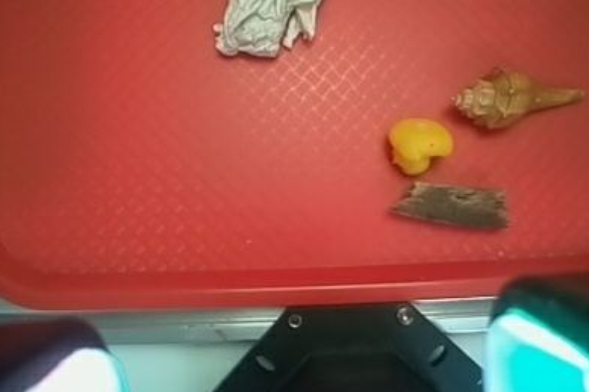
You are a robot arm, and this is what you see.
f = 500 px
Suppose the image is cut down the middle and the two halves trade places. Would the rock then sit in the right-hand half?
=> no
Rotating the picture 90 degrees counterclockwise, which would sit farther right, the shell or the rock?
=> the rock
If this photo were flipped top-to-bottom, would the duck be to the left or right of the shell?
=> left
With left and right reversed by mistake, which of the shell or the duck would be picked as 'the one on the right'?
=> the duck
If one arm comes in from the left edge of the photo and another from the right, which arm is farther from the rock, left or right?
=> left
